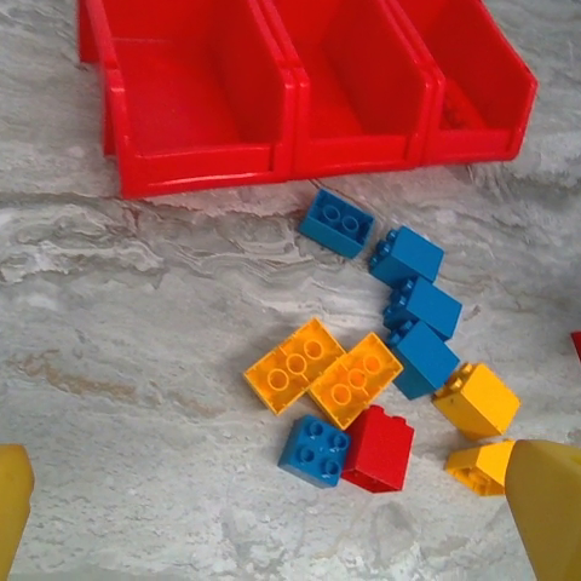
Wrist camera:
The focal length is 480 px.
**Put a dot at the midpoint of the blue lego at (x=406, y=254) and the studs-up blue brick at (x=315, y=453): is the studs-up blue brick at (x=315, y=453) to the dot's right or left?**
left

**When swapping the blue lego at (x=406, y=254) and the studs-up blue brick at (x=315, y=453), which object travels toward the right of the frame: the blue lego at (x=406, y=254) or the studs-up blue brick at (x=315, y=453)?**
the studs-up blue brick

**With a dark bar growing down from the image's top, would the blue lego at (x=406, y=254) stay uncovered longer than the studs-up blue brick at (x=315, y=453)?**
no

